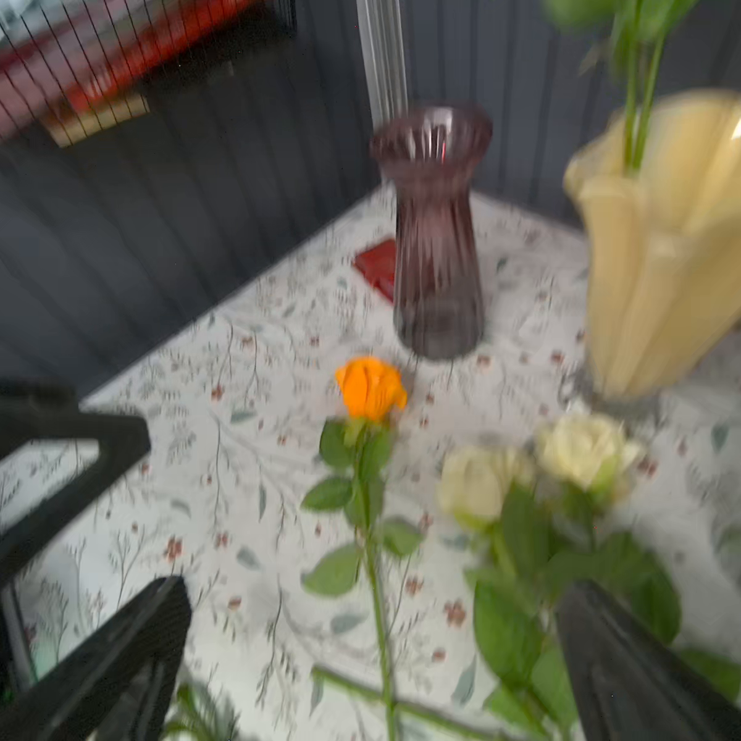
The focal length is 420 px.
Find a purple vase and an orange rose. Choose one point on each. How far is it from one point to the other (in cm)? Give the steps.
Purple vase: at (429, 147), depth ≈ 35.3 cm
Orange rose: at (367, 379), depth ≈ 39.4 cm
Offset across the image ≈ 19.3 cm
Depth offset = 39.4 − 35.3 = 4.1 cm
Distance = √(offset across the image² + depth offset²) = √(19.3² + 4.1²) = 19.7 cm
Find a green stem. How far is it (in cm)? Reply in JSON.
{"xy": [326, 675], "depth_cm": 30.1}
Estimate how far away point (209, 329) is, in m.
0.549
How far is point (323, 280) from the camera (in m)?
0.570
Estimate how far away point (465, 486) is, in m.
0.321
